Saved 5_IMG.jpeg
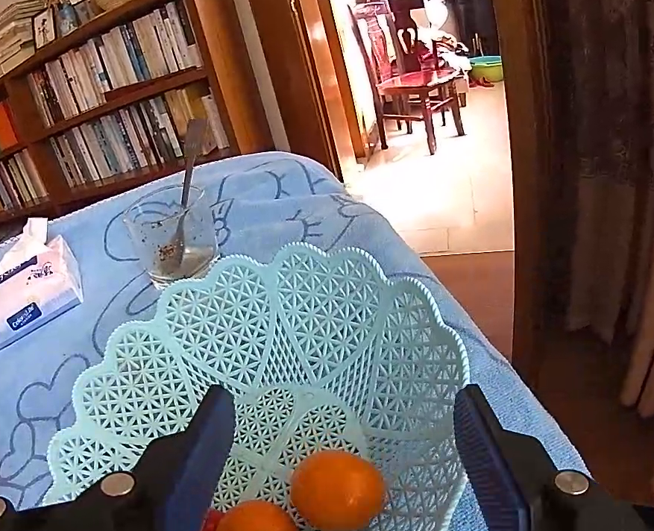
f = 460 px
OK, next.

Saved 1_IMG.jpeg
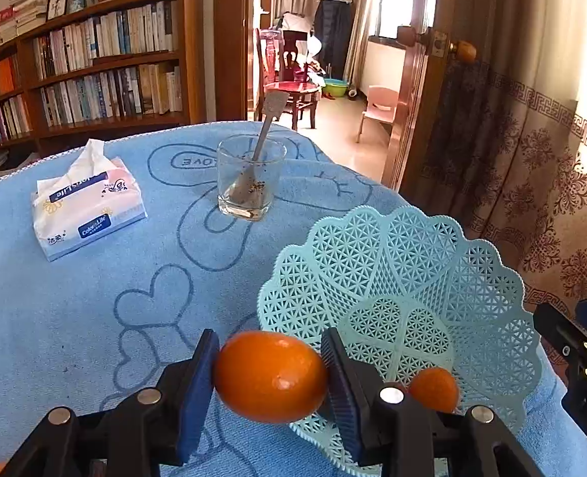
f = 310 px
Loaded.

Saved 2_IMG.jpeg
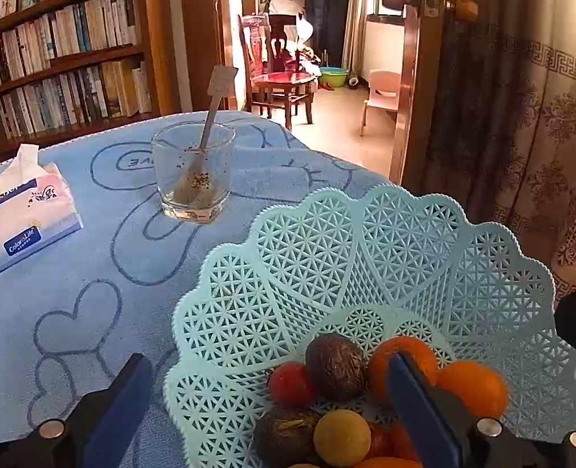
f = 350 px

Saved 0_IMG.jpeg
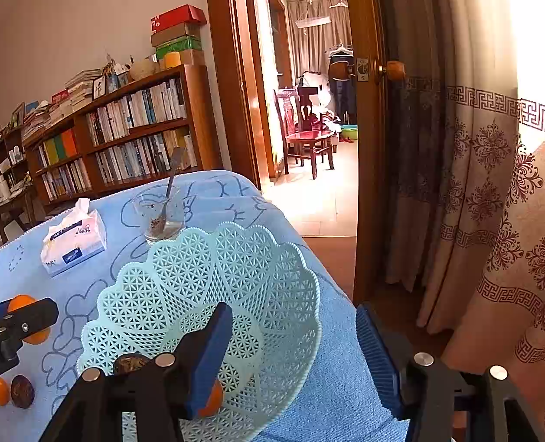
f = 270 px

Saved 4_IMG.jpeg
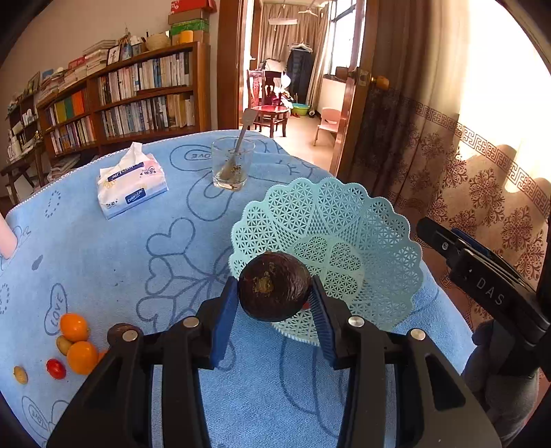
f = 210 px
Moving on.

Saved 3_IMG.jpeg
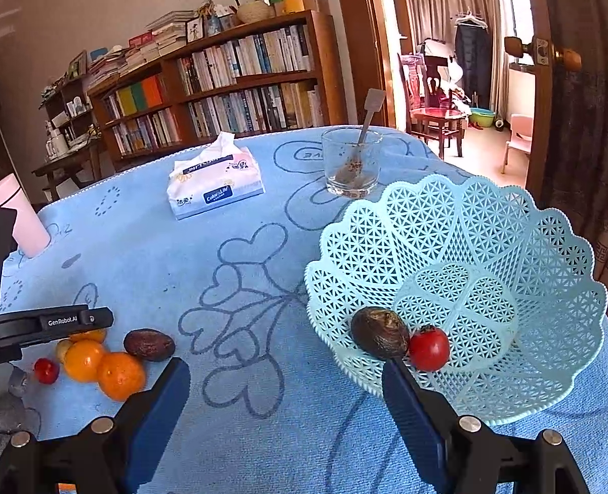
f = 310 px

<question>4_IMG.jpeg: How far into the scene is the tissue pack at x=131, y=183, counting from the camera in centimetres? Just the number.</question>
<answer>28.5</answer>
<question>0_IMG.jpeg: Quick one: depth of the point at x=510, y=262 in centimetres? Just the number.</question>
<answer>38.4</answer>
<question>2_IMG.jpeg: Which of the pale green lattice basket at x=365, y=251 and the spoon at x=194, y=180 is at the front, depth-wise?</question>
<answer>pale green lattice basket</answer>
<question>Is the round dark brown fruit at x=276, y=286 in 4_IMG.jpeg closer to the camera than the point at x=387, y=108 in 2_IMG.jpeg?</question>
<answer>Yes</answer>
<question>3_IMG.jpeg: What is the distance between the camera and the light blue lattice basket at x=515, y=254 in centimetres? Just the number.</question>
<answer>22.1</answer>
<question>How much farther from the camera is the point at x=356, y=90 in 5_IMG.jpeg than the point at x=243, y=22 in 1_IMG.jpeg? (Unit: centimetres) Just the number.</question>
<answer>141.1</answer>
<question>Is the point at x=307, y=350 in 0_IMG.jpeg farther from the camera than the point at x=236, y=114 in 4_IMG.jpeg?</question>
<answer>No</answer>
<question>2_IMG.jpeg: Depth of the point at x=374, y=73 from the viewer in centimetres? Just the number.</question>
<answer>261.1</answer>
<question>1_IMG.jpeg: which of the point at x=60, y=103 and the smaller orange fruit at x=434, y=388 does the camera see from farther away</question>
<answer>point at x=60, y=103</answer>
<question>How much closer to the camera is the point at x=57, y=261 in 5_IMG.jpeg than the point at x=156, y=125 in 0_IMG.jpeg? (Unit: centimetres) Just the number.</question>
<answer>80.3</answer>
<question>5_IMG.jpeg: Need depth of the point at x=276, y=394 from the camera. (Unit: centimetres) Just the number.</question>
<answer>25.2</answer>
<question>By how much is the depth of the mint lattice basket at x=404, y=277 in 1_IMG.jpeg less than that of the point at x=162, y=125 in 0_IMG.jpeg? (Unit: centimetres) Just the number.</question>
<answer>92.1</answer>
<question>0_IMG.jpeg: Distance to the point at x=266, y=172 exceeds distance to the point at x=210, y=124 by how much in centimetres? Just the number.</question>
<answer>41.0</answer>
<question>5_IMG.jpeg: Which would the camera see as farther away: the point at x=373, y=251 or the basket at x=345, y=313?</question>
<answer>point at x=373, y=251</answer>
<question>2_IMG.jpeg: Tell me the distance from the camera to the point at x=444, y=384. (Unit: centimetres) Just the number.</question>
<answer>15.4</answer>
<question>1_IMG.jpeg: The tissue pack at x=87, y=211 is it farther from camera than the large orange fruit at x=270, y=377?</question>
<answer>Yes</answer>
